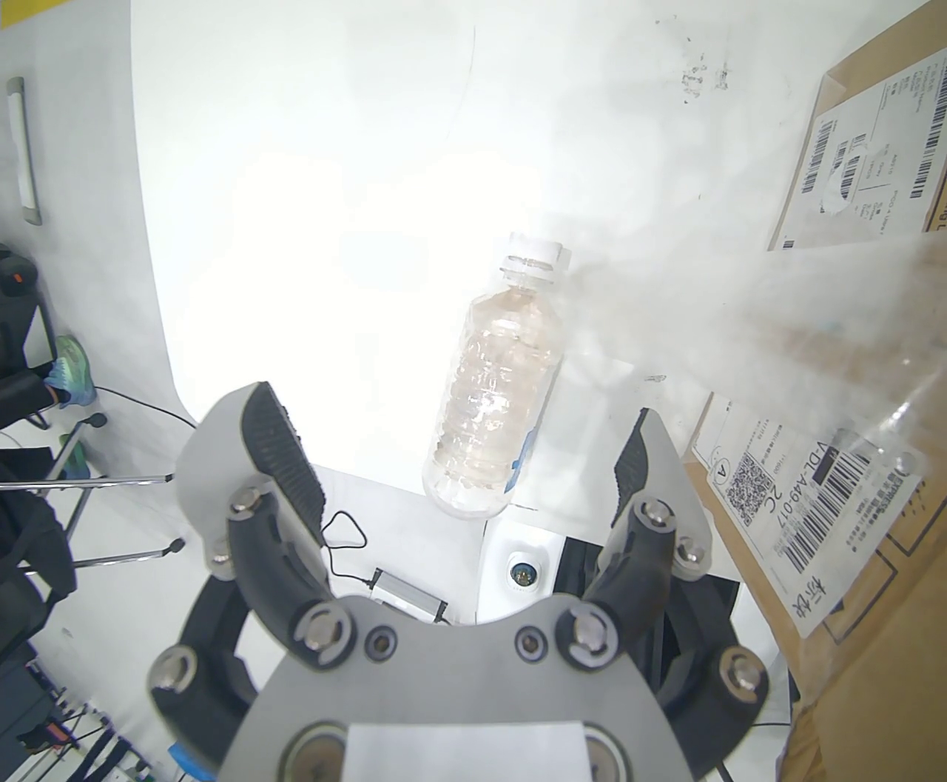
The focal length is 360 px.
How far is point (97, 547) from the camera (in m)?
1.759
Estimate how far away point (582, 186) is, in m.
0.204
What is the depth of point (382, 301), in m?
0.263
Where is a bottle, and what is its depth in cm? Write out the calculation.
Location: (507, 359)
Edges: (462, 518), (541, 240)
Size in pixels = sqrt((541 - 462)**2 + (518 - 240)**2) = 289 px
True size ~ 17.3 cm
Depth = focal length * true size / size in pixels = 360 * 17.3 / 289 = 21.6 cm
